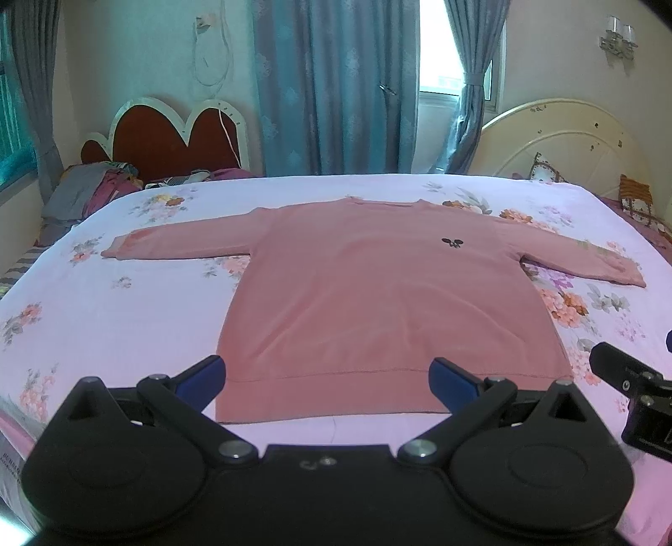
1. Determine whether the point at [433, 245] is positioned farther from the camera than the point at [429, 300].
yes
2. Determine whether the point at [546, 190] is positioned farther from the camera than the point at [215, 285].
yes
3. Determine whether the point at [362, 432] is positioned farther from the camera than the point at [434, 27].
no
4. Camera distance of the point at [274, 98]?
1421 mm
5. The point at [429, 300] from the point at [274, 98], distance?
1466 mm
